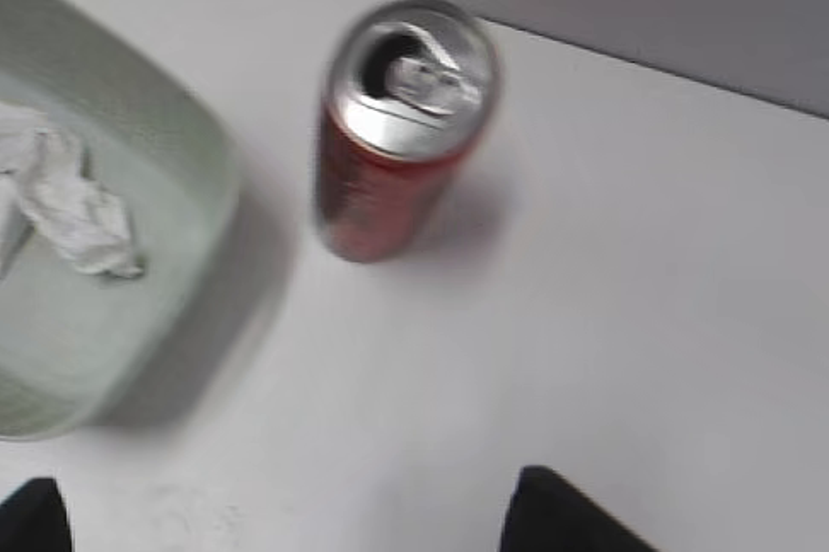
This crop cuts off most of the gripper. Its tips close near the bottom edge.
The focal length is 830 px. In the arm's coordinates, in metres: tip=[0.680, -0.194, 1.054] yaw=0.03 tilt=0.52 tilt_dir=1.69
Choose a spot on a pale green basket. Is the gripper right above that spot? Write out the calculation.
Pale green basket: pixel (29, 355)
Where the gripper would land: (309, 476)
Offset right in the image ~ -0.129 m
Offset up in the image ~ 0.057 m
Image right, in the arm's axes = (cos(yaw), sin(yaw)) = (cos(0.03), sin(0.03)) = (1.000, 0.030)
Image up, in the arm's axes = (-sin(yaw), cos(yaw)) = (-0.030, 1.000)
Move = offset right * image right + offset up * image up = -0.129 * (1.000, 0.030) + 0.057 * (-0.030, 1.000) = (-0.131, 0.053) m
Target = tip + move = (0.680, -0.194) + (-0.131, 0.053) = (0.549, -0.141) m
Length of the move = sqrt((-0.131)**2 + 0.053**2) = 0.141 m
Lined up (within 0.02 m)? 0.141 >= 0.02, so no
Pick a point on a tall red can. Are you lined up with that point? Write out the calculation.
Tall red can: pixel (413, 79)
Where the gripper would land: (309, 476)
Offset right in the image ~ 0.035 m
Offset up in the image ~ 0.126 m
Image right, in the arm's axes = (cos(yaw), sin(yaw)) = (cos(0.03), sin(0.03)) = (1.000, 0.030)
Image up, in the arm's axes = (-sin(yaw), cos(yaw)) = (-0.030, 1.000)
Move = offset right * image right + offset up * image up = 0.035 * (1.000, 0.030) + 0.126 * (-0.030, 1.000) = (0.031, 0.127) m
Target = tip + move = (0.680, -0.194) + (0.031, 0.127) = (0.711, -0.067) m
Length of the move = sqrt(0.031**2 + 0.127**2) = 0.131 m
Lined up (within 0.02 m)? 0.131 >= 0.02, so no
